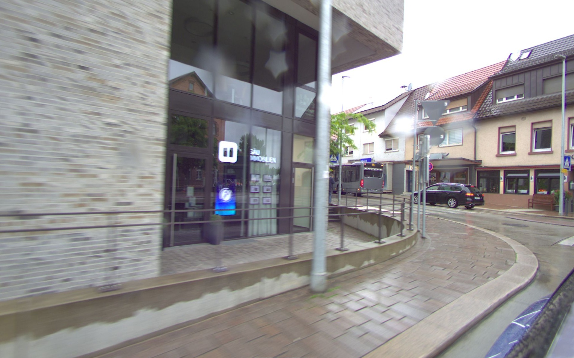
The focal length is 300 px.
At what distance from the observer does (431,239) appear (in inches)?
889

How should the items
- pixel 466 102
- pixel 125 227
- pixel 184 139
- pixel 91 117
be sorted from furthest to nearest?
pixel 466 102, pixel 125 227, pixel 184 139, pixel 91 117

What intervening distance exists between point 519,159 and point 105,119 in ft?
81.6

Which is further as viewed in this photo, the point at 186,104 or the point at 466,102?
the point at 466,102

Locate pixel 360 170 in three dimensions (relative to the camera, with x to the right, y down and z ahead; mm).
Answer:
(6795, -461, 26132)

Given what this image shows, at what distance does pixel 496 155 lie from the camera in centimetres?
2179

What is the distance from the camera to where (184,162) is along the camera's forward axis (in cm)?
1637

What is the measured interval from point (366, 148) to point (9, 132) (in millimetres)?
33583

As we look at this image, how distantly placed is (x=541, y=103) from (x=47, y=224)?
83.9 feet

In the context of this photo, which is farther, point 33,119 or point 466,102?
point 466,102

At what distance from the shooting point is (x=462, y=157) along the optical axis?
22128mm

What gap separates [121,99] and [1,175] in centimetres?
161

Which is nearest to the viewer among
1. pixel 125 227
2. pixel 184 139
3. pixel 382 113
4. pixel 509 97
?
pixel 184 139

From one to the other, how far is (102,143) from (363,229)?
10.1m

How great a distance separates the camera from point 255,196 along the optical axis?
32.5ft

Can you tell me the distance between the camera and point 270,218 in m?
10.4

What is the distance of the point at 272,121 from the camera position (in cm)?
1005

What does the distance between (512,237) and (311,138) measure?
7024mm

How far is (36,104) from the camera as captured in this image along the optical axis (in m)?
3.60

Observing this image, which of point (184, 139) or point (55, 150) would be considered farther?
point (184, 139)

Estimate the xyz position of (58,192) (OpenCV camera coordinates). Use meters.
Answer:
(-2.81, 0.21, 3.72)

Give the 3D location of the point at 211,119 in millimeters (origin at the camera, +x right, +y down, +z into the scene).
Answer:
(-2048, -1551, 8533)

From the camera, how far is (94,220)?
13.0ft
